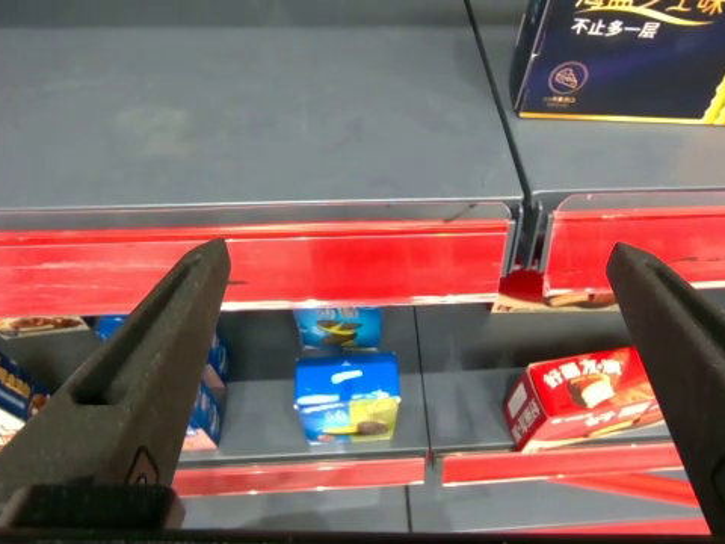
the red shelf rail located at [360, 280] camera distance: 8.7 in
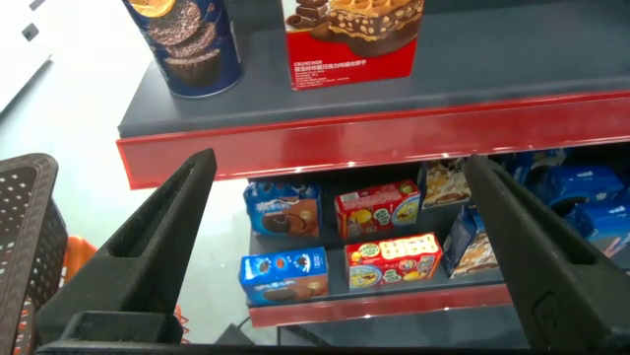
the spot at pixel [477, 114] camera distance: 9.5 in
